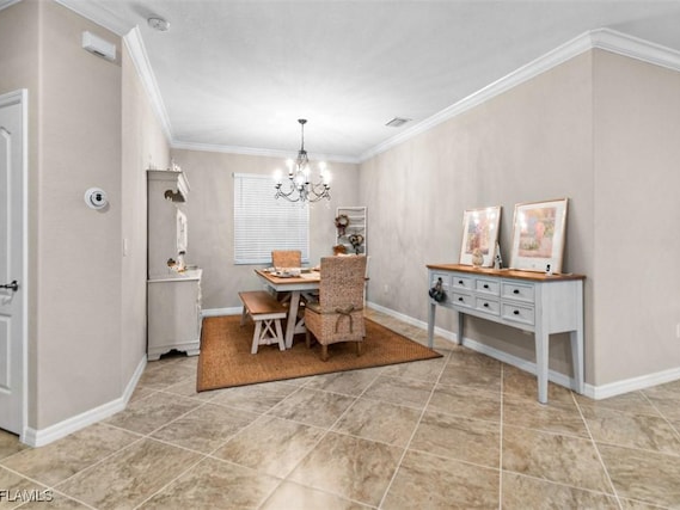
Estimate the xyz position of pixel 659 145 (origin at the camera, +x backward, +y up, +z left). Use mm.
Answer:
(-2920, 911, -2647)

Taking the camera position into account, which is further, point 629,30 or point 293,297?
point 293,297

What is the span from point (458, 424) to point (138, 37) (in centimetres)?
365

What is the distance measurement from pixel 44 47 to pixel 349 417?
2982 mm

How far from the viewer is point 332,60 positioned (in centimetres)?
312

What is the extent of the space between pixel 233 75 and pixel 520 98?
268cm

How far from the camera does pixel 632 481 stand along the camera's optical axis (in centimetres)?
177

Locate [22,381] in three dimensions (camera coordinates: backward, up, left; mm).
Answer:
(-2262, -764, 1910)

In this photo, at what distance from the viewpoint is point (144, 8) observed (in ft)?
8.18

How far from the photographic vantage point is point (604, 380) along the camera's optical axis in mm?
2723

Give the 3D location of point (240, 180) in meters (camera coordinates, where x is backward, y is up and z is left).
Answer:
(-6.09, 1.23, 1.63)

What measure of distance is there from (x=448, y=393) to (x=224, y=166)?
4.87 meters

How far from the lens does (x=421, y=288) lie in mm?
4951

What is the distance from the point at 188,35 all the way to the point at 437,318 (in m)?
3.89

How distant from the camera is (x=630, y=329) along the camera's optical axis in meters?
2.83

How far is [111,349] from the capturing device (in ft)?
8.50

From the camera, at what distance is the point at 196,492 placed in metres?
1.77

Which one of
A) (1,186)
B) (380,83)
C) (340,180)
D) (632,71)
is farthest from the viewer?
(340,180)

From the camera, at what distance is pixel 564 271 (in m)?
2.90

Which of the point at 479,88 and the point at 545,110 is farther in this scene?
the point at 479,88

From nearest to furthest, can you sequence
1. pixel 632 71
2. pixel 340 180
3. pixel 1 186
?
1. pixel 1 186
2. pixel 632 71
3. pixel 340 180

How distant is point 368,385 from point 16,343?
242 cm

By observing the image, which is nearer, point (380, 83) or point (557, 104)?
point (557, 104)
